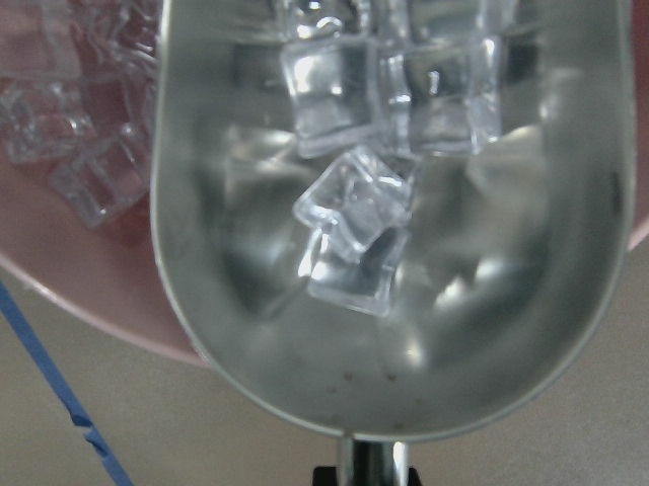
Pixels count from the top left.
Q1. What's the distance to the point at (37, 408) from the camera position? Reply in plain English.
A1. Seen from the camera, the point at (37, 408) lies at a depth of 25.7 centimetres.

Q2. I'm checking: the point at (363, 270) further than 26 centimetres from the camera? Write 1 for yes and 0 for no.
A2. 0

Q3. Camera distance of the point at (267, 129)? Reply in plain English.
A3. The camera is separated from the point at (267, 129) by 12.2 centimetres.

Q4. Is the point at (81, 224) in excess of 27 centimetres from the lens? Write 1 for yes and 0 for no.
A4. 0

